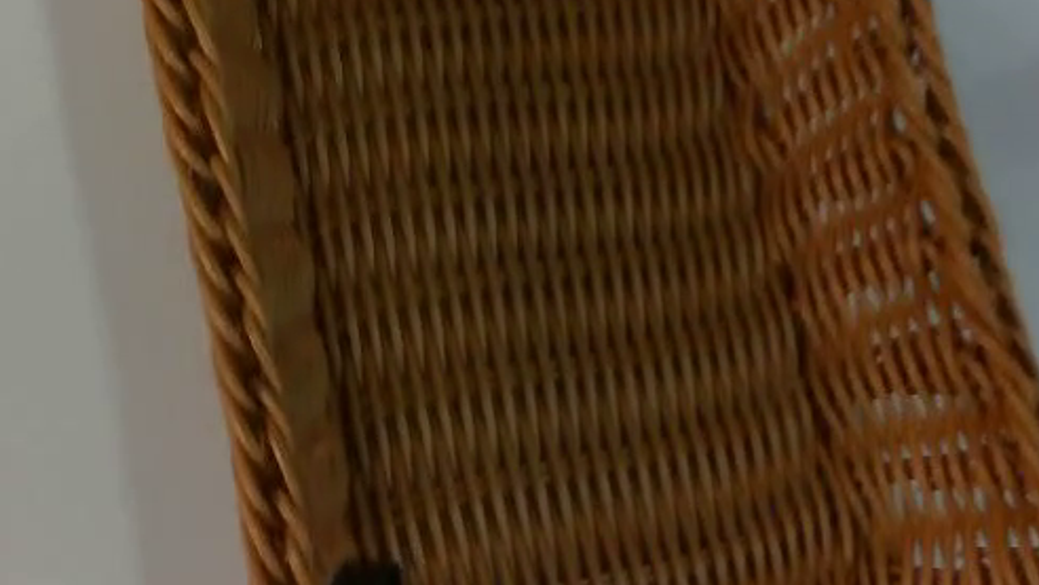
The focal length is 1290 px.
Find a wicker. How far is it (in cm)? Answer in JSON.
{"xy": [613, 319], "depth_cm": 34.1}
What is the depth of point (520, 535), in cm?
32.7
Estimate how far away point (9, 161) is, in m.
0.335
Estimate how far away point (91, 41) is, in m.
0.346
